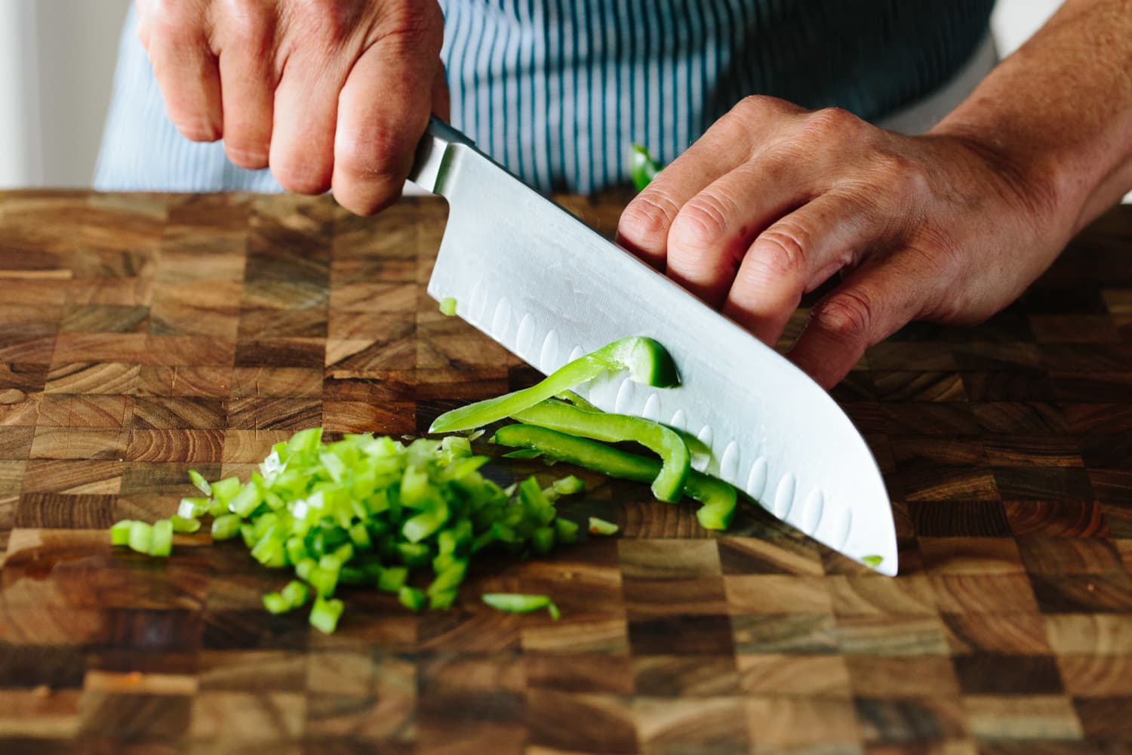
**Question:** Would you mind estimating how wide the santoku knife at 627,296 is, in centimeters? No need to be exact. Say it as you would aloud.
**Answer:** Four centimetres

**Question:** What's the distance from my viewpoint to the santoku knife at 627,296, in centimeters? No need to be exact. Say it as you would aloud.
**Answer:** Fifty-three centimetres

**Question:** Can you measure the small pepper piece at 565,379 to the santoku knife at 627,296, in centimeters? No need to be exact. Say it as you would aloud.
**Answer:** Three centimetres

